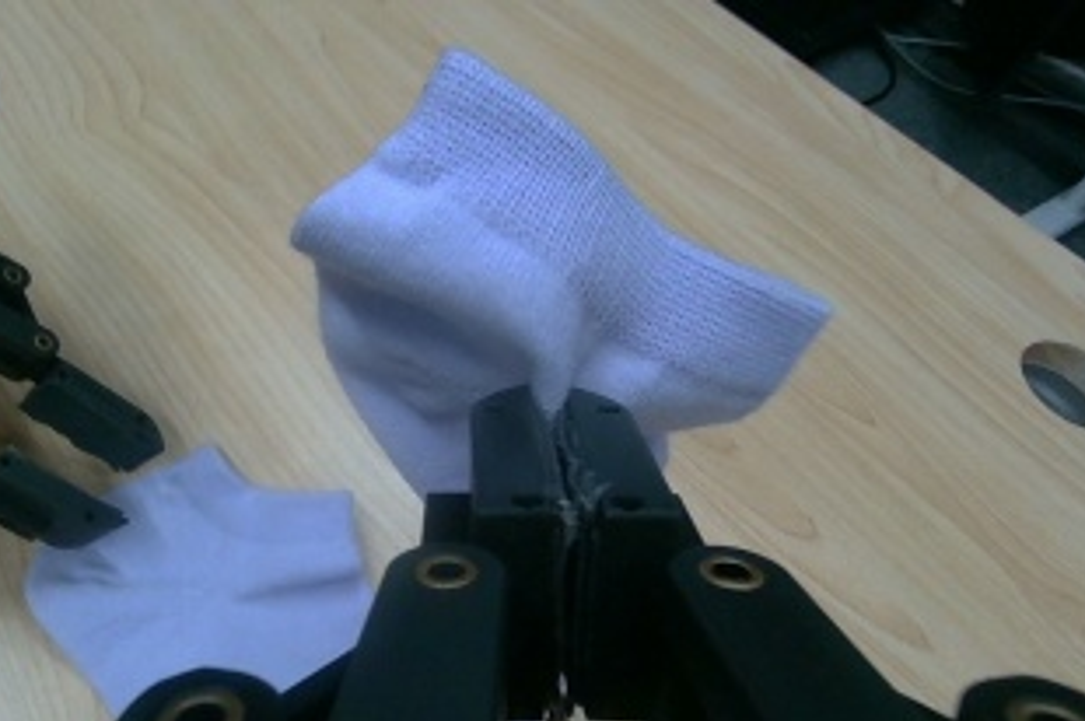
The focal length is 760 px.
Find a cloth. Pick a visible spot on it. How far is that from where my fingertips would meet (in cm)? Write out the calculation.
Where the fingertips would meet: pixel (528, 463), depth ≈ 11.2 cm
Cloth: pixel (225, 586), depth ≈ 23.5 cm
Forward = object depth - fingertip depth = 23.5 - 11.2 = 12.3 cm
Right of the fingertips ≈ -8.4 cm
Down from the fingertips ≈ 4.5 cm
Distance = √(forward² + right² + down²) = √(12.3² + (-8.4)² + 4.5²) = 15.6 cm
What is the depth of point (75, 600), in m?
0.226
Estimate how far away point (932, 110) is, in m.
1.519
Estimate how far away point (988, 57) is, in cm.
154.7
